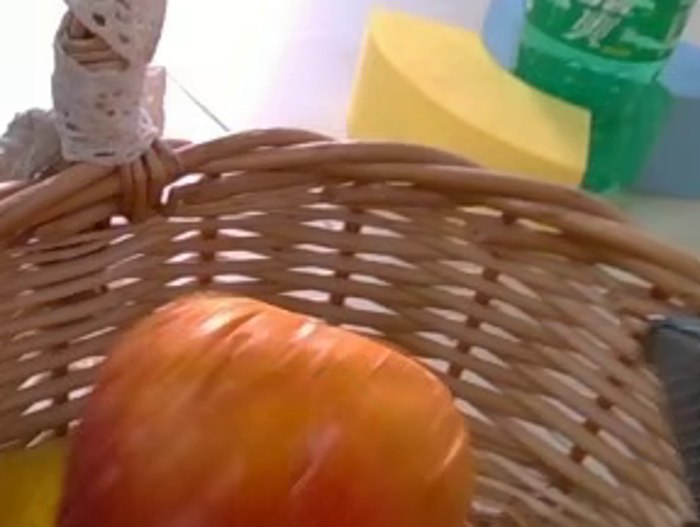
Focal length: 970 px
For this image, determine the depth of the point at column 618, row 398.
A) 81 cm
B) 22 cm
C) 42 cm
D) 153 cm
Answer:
B
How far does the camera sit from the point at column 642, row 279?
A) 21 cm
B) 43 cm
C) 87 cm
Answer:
A
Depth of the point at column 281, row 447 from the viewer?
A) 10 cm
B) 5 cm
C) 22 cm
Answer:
A
